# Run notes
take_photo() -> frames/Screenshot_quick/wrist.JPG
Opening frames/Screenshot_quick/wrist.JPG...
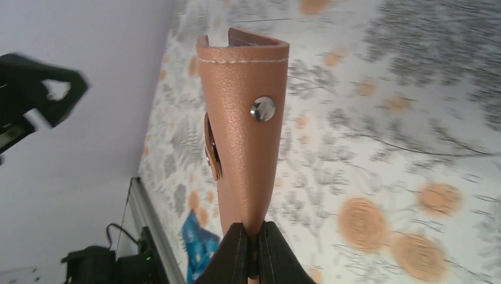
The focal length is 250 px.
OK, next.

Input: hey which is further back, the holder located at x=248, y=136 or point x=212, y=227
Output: Point x=212, y=227 is further.
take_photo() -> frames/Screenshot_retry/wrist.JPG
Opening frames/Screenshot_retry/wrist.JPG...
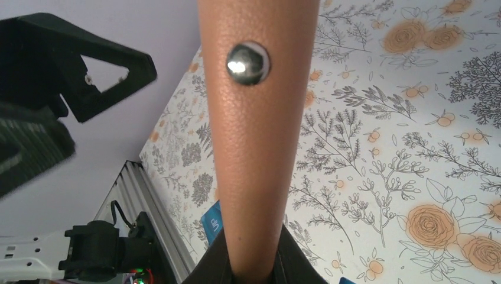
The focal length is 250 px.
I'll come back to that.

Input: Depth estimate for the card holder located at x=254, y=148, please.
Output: Approximately 4.3 centimetres.
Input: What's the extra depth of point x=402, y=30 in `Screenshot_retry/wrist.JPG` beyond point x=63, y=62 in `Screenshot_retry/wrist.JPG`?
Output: Estimated 15.9 centimetres.
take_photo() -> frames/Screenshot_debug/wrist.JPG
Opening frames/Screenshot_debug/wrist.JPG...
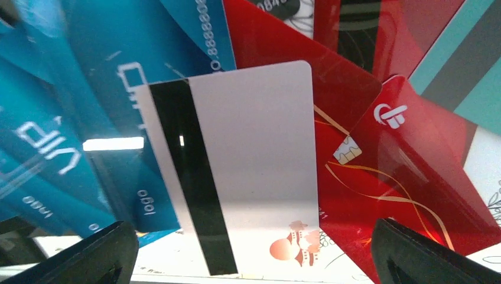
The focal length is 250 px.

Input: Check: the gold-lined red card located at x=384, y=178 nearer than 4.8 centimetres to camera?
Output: No.
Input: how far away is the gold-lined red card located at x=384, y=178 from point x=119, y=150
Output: Best guess: 9.5 centimetres.
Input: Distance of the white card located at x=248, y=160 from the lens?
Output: It's roughly 8.9 centimetres from the lens.
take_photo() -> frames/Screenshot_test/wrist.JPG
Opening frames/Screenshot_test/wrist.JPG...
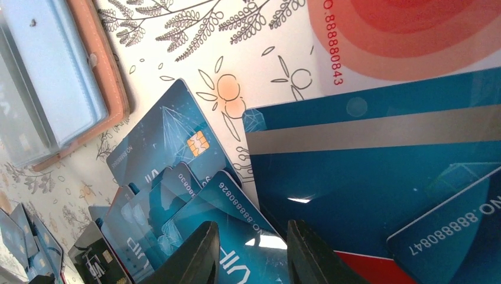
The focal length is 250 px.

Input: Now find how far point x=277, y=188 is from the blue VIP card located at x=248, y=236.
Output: ~2.5 centimetres
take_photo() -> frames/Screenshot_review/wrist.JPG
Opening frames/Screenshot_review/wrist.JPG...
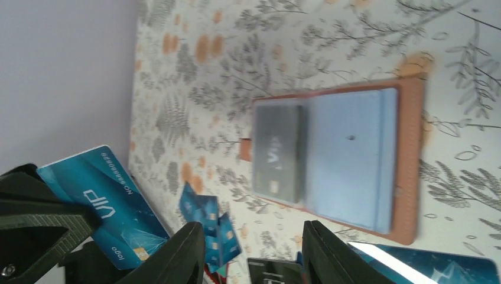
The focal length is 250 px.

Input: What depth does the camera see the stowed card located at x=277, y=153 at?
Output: 23.2 centimetres from the camera.
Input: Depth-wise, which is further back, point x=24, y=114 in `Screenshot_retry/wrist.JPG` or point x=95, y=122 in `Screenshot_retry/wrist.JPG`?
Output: Looks like point x=95, y=122 in `Screenshot_retry/wrist.JPG`.
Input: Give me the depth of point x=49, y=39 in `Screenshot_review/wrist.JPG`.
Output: Maybe 54.8 centimetres.
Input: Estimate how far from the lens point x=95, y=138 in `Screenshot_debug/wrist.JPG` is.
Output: It's about 8.7 centimetres away.
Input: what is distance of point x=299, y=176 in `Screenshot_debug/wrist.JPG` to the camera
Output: About 9.1 centimetres from the camera.
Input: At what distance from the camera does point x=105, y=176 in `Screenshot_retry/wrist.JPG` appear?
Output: Estimated at 70.3 centimetres.
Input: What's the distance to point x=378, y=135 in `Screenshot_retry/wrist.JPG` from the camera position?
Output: Close to 29.2 centimetres.
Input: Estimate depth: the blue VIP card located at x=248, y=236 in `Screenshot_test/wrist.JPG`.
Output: 10.3 centimetres, roughly.
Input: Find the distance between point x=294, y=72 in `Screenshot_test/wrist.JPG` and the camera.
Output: Somewhere near 8.2 centimetres.
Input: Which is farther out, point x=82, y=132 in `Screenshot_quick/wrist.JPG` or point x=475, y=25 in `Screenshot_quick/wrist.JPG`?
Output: Point x=82, y=132 in `Screenshot_quick/wrist.JPG` is more distant.
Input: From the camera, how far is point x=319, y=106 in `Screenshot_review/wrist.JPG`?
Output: 20.2 centimetres, roughly.
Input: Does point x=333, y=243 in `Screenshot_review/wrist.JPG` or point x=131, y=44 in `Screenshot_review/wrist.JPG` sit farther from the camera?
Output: The more distant is point x=131, y=44 in `Screenshot_review/wrist.JPG`.
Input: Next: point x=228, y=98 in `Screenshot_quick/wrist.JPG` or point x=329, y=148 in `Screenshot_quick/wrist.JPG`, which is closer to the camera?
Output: Point x=228, y=98 in `Screenshot_quick/wrist.JPG` is closest.
